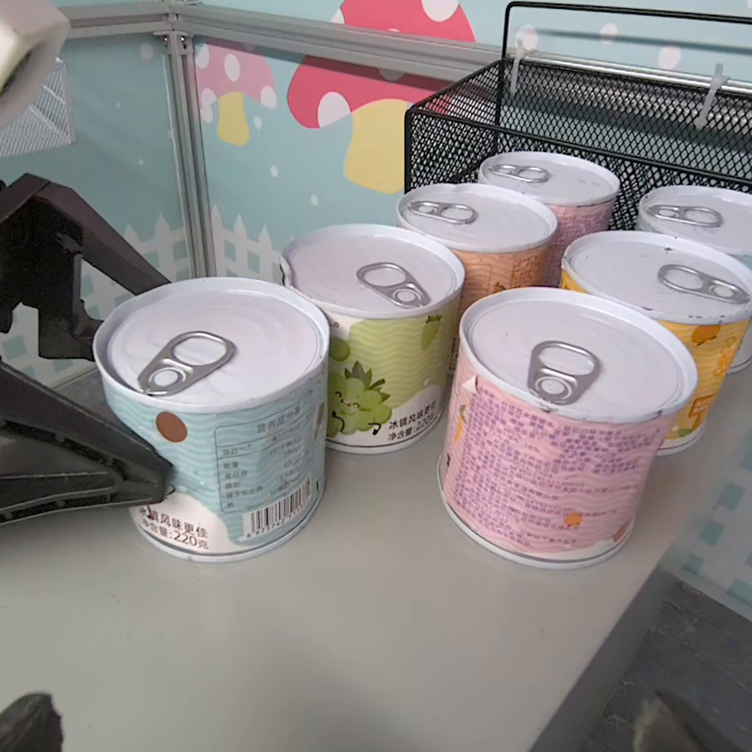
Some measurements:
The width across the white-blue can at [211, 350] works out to 0.064 meters.
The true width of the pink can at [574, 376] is 0.063 meters.
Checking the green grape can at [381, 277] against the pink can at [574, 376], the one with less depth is the pink can.
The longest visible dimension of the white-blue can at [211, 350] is 0.095 meters.
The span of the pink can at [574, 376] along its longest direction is 0.096 meters.
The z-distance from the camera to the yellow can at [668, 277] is 0.239 meters.
